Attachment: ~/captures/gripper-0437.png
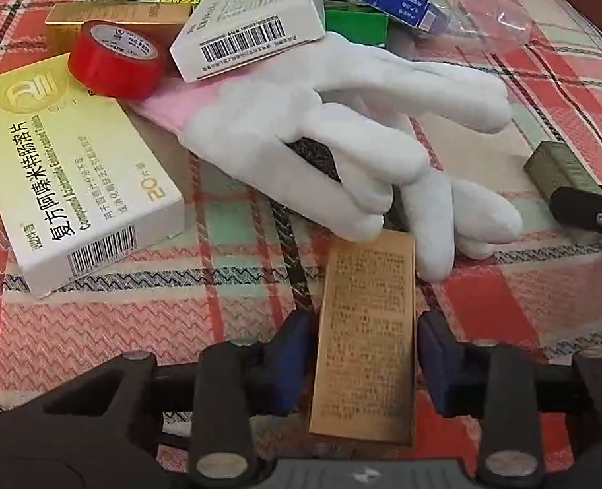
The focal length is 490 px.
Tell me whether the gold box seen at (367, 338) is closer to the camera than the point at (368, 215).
yes
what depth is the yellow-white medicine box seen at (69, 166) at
0.173 meters
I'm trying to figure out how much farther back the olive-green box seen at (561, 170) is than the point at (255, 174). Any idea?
0.066 meters
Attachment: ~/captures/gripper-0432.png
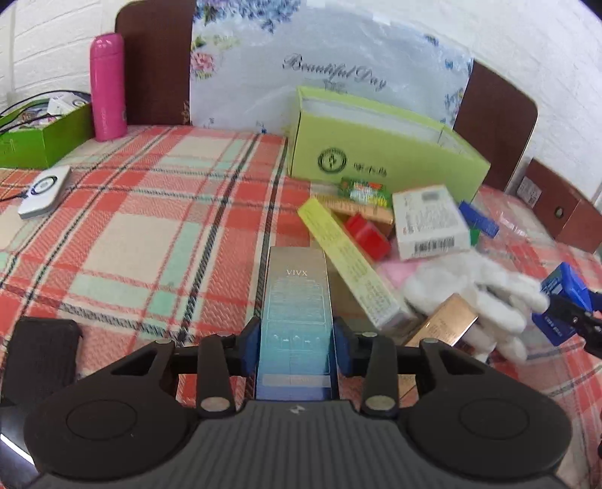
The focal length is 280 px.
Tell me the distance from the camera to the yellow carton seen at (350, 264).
0.186 meters
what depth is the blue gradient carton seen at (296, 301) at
0.142 meters
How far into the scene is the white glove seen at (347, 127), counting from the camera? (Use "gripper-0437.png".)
0.142 meters
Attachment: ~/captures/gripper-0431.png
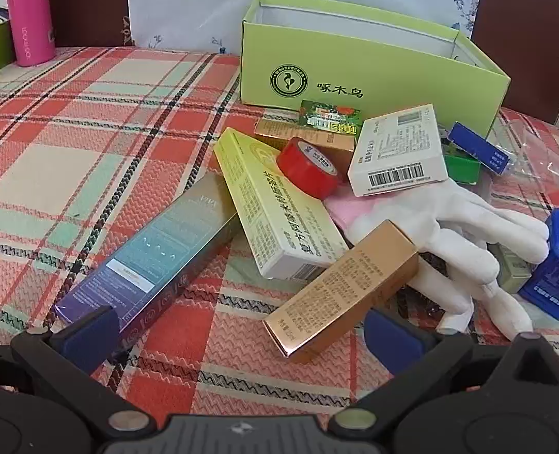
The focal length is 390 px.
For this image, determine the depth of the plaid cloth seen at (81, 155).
0.292 meters
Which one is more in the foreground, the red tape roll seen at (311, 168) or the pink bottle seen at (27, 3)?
the red tape roll
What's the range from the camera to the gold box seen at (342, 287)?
0.180 meters
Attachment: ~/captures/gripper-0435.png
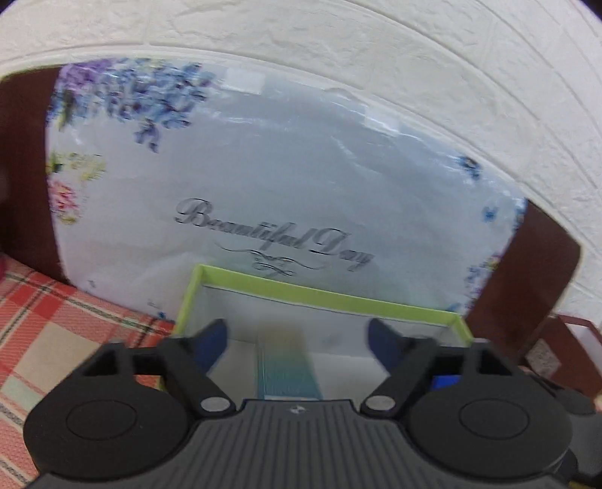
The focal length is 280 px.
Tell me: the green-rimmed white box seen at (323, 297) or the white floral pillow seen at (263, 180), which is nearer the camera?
the white floral pillow
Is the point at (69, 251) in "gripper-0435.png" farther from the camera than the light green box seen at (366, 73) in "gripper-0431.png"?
no
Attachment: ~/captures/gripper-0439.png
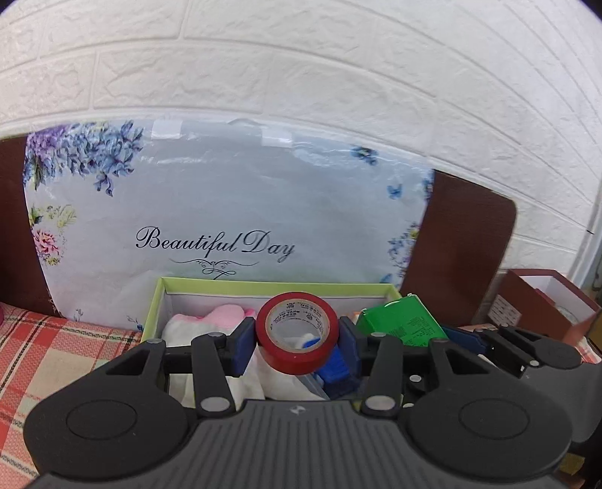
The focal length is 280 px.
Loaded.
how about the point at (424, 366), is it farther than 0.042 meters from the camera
yes
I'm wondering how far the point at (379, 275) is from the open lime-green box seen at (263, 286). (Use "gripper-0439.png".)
0.146 meters
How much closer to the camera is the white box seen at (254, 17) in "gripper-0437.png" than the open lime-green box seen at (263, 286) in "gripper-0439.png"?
0.115 meters
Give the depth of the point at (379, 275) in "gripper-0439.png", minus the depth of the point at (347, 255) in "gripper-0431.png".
0.155 meters
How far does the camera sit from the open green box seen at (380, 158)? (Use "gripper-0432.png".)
0.319 meters
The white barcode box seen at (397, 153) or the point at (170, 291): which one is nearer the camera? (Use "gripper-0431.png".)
the point at (170, 291)
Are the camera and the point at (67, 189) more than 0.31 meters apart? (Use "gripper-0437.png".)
no
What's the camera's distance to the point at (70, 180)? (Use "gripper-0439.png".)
0.216 meters
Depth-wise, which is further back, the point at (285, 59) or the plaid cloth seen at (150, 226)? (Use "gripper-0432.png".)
the point at (285, 59)
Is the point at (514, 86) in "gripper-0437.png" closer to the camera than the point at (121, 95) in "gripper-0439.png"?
no
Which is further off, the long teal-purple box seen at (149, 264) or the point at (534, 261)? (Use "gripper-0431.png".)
the long teal-purple box seen at (149, 264)
